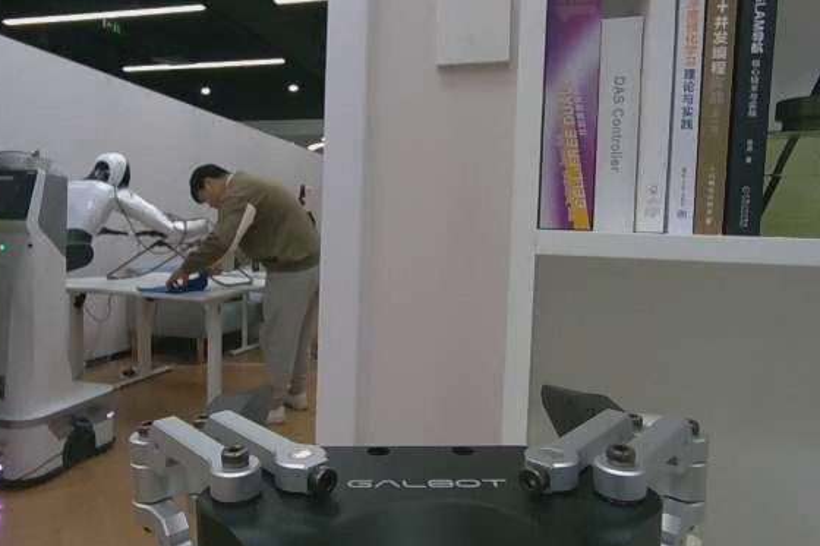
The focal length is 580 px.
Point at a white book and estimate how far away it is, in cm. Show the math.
Location: (621, 35)
Endpoints: (597, 123), (637, 124)
Size in pixels = √((637 - 597)² + (124 - 123)²) = 40 px
Physical size ≈ 3.0 cm
Distance = focal length · physical size / size in pixels = 580 · 3.0 / 40 = 43.5 cm
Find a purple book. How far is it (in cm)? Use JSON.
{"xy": [573, 22], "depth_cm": 46.1}
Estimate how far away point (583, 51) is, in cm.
46.0
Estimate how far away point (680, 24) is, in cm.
43.4
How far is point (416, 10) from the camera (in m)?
0.690
